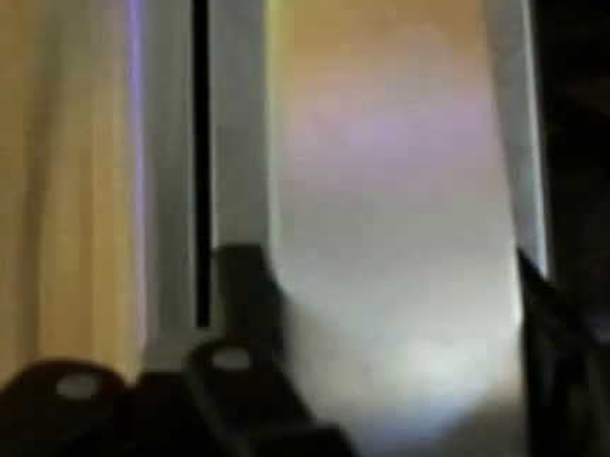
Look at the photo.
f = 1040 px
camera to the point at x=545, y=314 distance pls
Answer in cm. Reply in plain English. Relative to the camera, the point at x=545, y=314 sits at a depth of 14.8 cm.
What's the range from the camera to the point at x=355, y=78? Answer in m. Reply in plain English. The camera sees the point at x=355, y=78 at a depth of 0.168 m.
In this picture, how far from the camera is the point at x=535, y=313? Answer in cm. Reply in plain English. The estimated depth of the point at x=535, y=313 from the camera is 14.9 cm.
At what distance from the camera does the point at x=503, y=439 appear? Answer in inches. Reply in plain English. Along the camera's viewing axis, the point at x=503, y=439 is 5.7 in out.
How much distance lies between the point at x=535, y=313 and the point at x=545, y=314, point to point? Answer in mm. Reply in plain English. Measured in 3D, the distance from the point at x=535, y=313 to the point at x=545, y=314 is 2 mm.
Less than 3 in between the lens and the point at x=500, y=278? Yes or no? No
